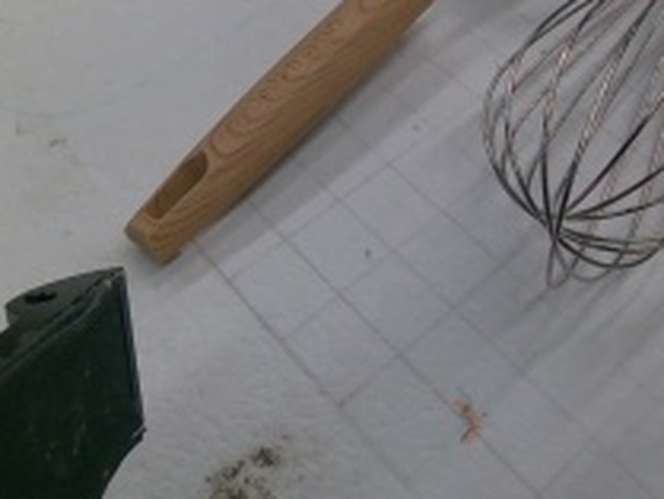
Operator: From the camera's point of view, which is nearer: the spot at pixel (379, 408) or the spot at pixel (319, 141)?
A) the spot at pixel (379, 408) B) the spot at pixel (319, 141)
Robot: A
Operator: i need the depth for the spot at pixel (23, 14)
A) 131 mm B) 67 mm C) 256 mm D) 501 mm
Robot: C
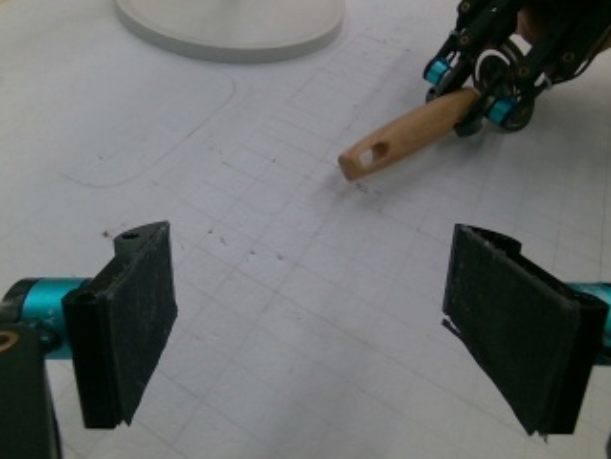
Operator: From the camera's point of view, which is nearer: the spot at pixel (548, 251) or the spot at pixel (392, 37)?
A) the spot at pixel (392, 37) B) the spot at pixel (548, 251)
Robot: B
Operator: i need the depth for the spot at pixel (566, 79)
A) 260 mm B) 137 mm
Robot: A
